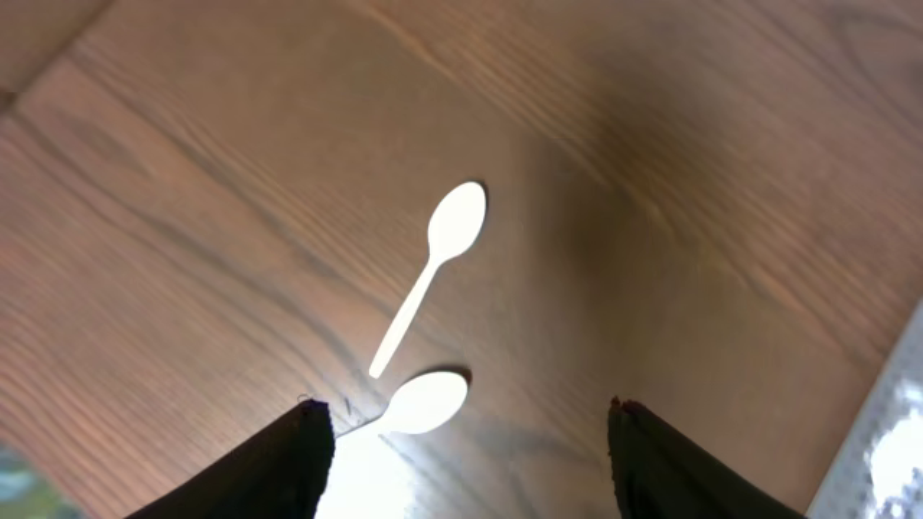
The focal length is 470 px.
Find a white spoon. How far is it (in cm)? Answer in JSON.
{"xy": [456, 221], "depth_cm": 37.4}
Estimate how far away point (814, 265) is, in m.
0.379
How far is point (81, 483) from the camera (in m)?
0.350
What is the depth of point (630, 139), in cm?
39.4
